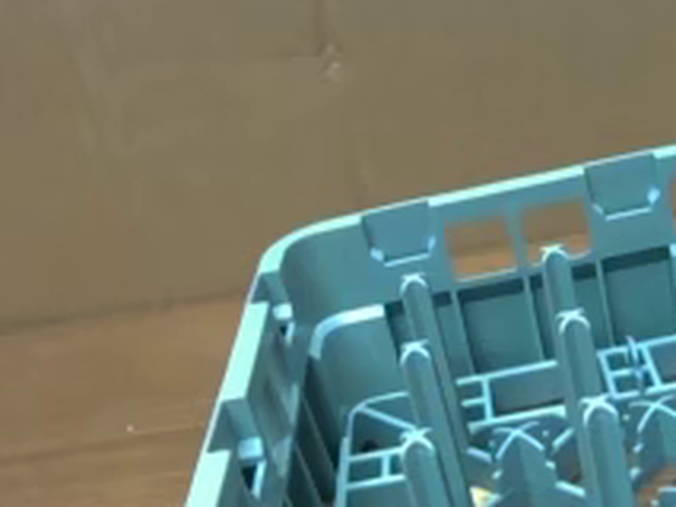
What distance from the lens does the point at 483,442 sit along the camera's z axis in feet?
1.388

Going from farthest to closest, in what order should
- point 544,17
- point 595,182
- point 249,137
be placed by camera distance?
point 249,137
point 544,17
point 595,182

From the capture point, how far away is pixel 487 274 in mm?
444

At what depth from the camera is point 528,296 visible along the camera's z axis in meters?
0.439

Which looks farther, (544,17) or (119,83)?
(119,83)

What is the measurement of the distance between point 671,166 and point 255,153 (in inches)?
11.47

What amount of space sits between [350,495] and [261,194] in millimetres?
280

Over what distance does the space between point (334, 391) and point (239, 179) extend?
0.233 meters

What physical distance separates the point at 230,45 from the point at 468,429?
0.948 ft

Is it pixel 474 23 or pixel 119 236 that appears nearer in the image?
pixel 474 23

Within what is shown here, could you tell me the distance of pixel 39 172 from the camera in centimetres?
67.0

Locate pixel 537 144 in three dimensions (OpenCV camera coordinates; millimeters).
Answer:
(118, -64, 598)

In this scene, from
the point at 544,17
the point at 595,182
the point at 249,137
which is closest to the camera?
the point at 595,182

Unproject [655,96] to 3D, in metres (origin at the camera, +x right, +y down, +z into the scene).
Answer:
(0.181, -0.089, 0.573)

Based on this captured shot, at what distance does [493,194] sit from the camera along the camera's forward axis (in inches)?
16.62

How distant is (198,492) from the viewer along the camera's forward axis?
0.916 ft

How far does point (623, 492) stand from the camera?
27.7 cm

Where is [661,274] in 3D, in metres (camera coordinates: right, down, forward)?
(0.139, 0.009, 0.429)

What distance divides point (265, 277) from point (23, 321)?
0.364 m

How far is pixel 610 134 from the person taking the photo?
587 millimetres

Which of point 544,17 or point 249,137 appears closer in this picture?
point 544,17

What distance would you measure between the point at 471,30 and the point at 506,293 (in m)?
0.197

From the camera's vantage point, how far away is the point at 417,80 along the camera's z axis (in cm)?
59.6
